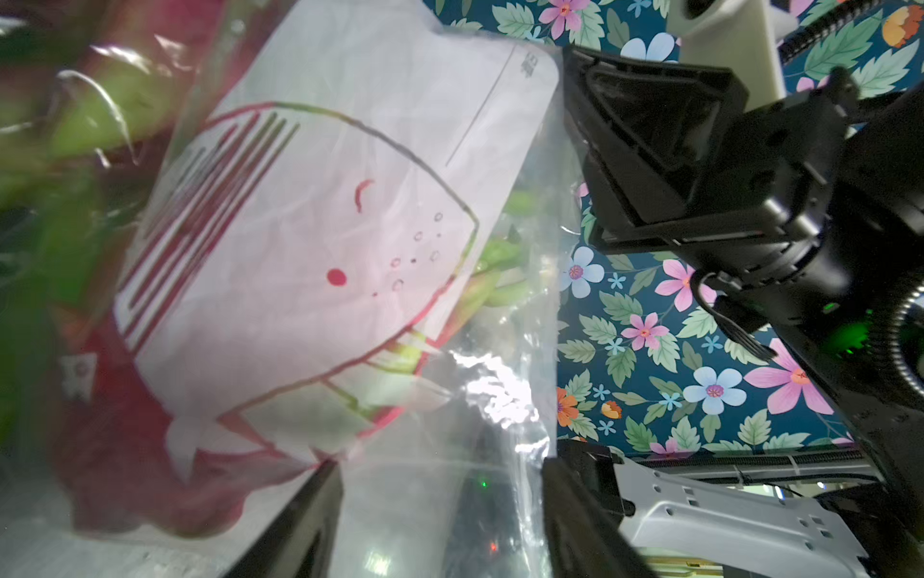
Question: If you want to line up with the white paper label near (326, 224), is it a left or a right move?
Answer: Left.

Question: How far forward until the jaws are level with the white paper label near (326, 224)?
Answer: Around 3 centimeters.

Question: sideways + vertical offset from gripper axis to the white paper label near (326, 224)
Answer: 4 centimeters to the left, then 6 centimeters up.

